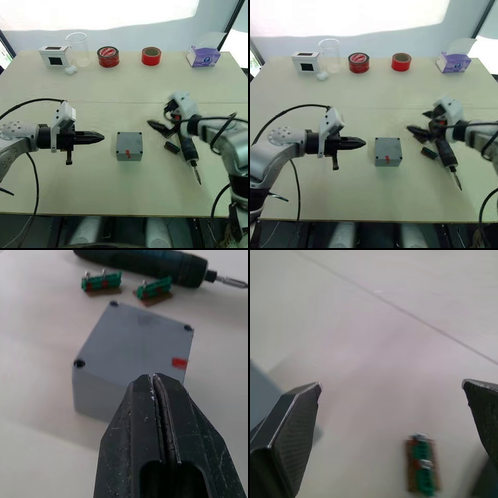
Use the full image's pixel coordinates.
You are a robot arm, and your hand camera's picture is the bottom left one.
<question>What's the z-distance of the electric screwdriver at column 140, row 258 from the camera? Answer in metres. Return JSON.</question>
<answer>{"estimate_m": 0.307}</answer>
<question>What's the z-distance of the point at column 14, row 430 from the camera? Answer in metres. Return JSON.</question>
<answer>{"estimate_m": 0.192}</answer>
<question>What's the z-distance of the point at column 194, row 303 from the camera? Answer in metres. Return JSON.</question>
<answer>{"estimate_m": 0.313}</answer>
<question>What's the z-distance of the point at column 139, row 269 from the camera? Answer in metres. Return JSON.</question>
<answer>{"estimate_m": 0.318}</answer>
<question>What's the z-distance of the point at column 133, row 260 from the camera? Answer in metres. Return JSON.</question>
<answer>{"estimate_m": 0.311}</answer>
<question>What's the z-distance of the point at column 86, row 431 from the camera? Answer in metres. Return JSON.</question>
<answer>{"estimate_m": 0.197}</answer>
